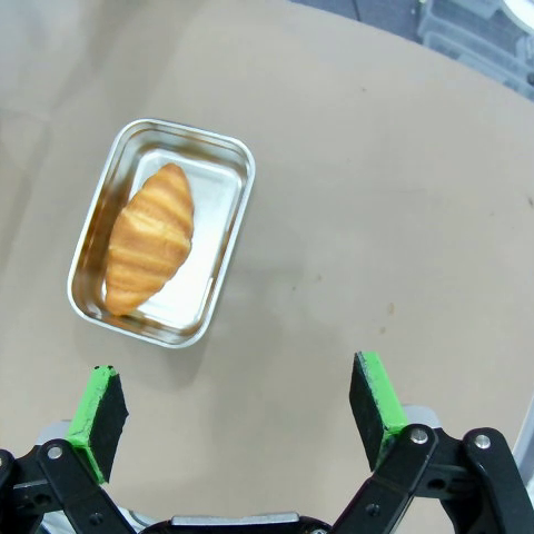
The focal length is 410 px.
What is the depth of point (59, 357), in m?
0.383
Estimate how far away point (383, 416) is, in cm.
9.9
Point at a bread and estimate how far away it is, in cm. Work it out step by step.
Pixel: (151, 234)
Endpoints: (107, 291), (189, 192)
Size in the image = sqrt((189 - 107)^2 + (291 - 192)^2) = 129 px
Physical size ≈ 11.6 cm
Distance from the camera = focal length * physical size / size in the image = 410 * 11.6 / 129 = 36.9 cm
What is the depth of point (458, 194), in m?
0.379
